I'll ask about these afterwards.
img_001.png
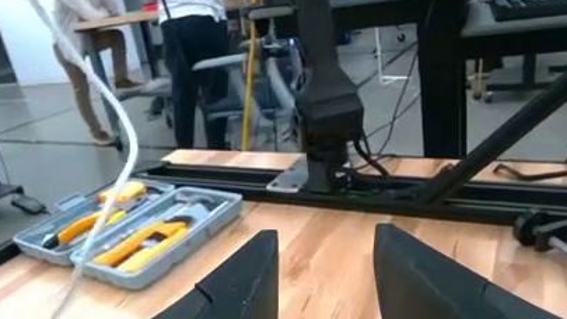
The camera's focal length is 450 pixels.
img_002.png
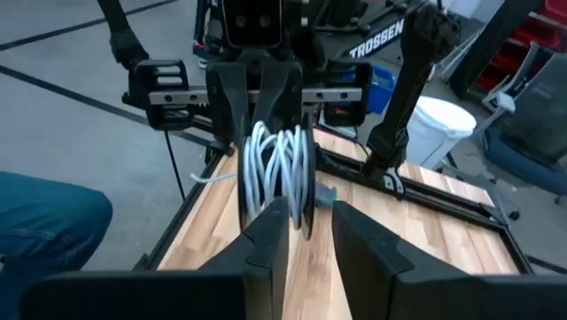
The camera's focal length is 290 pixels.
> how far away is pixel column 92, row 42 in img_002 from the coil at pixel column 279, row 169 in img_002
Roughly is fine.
Looks like 2.9 m.
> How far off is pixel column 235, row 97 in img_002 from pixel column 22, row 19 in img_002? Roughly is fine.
Estimated: 3.2 m.
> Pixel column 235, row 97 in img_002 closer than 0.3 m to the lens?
Yes.
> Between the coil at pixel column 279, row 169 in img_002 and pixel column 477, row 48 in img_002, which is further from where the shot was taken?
Pixel column 477, row 48 in img_002.
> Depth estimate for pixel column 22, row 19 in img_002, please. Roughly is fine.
Maybe 2.3 m.
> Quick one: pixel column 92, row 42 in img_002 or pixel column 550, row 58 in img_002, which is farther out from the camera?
Pixel column 92, row 42 in img_002 sits farther back.
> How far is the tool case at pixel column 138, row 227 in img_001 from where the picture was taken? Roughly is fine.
Depth: 0.6 m.
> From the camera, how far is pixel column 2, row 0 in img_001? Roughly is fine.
Its depth is about 4.9 m.
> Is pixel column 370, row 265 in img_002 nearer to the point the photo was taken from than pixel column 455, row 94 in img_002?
Yes.
